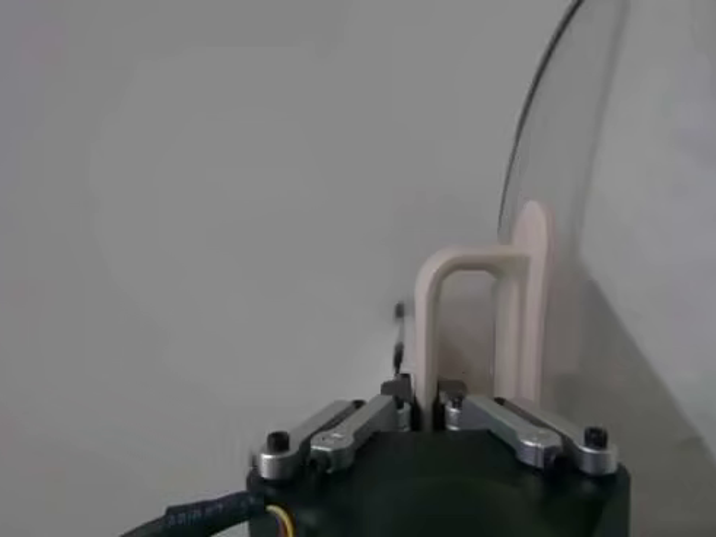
So how far away from us is the surface at (662, 142) in this picture, in meters? Leave out the unit.
Answer:
0.377
Estimate the camera's range to the surface at (304, 407). (in meters) Leave out the unit.
Answer:
0.761
Taking depth into account, what's the distance between the surface at (289, 273) and the surface at (662, 142), in meters? Leave out the unit.
Answer:
0.442
